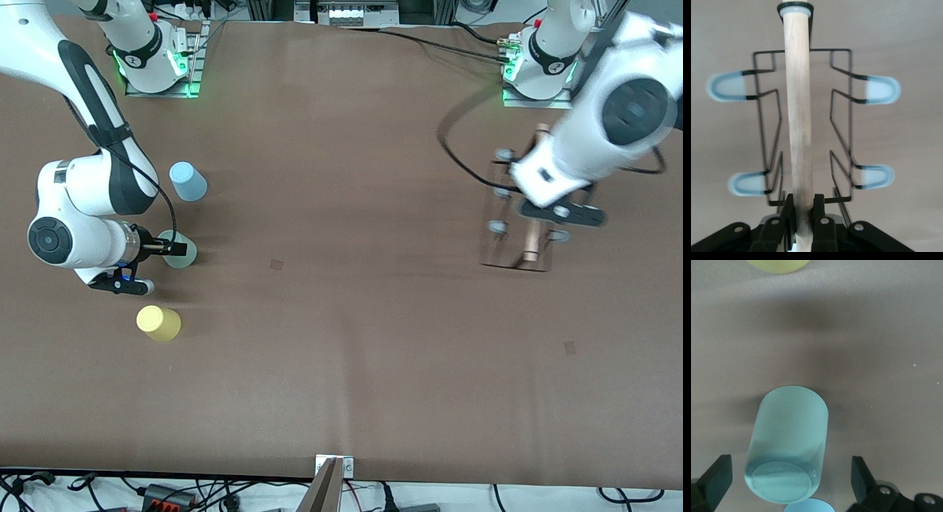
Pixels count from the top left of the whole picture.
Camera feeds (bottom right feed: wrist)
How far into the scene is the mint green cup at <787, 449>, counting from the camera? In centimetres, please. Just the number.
13.7

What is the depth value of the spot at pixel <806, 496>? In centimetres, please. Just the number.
14.8

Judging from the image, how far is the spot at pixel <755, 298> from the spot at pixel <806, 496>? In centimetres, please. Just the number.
16.1

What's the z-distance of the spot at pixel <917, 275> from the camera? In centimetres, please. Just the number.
16.1

